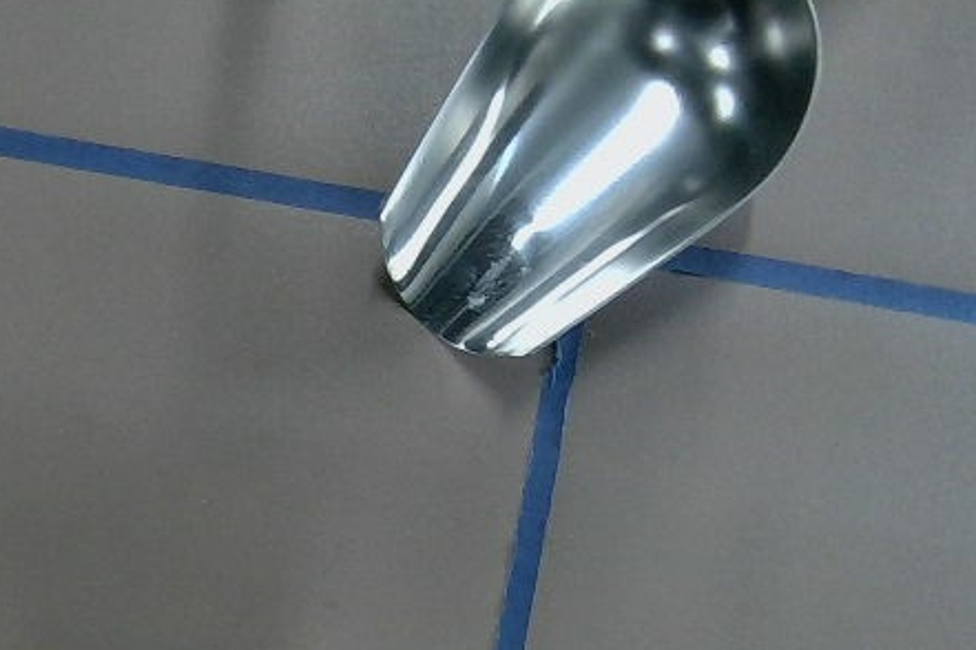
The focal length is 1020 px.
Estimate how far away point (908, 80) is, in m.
0.352
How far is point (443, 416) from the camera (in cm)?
35.6
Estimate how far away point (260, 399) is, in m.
0.358
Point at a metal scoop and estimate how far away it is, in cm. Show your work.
Position in the image: (636, 89)
Edges: (474, 55), (721, 220)
Size in pixels = √((721 − 474)² + (220 − 55)²) = 297 px
True size ≈ 9.5 cm
Distance = focal length × true size ÷ size in pixels = 1020 × 9.5 ÷ 297 = 32.6 cm
